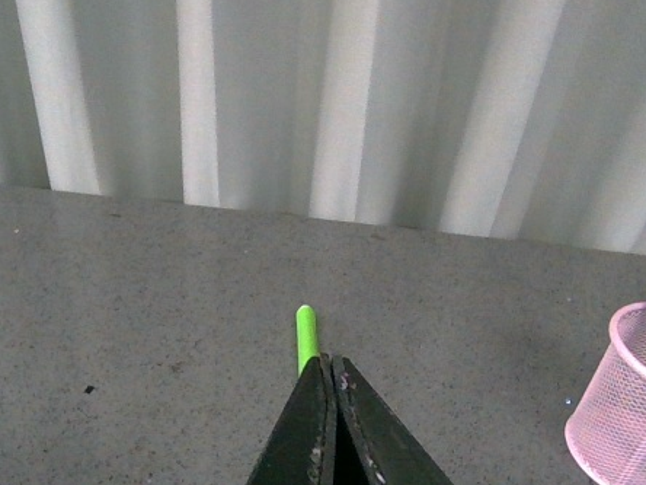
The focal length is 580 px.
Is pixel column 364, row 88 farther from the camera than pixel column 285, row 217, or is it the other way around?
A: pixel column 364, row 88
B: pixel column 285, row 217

B: pixel column 285, row 217

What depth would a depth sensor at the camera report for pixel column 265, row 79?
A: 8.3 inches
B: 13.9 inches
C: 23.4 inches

C: 23.4 inches

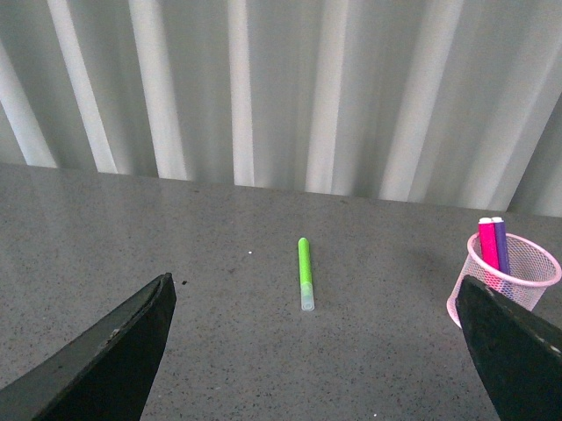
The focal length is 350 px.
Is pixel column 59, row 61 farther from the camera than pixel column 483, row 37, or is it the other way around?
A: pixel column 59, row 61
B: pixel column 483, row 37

A: pixel column 59, row 61

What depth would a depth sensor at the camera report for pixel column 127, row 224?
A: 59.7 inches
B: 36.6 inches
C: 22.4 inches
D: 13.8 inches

C: 22.4 inches

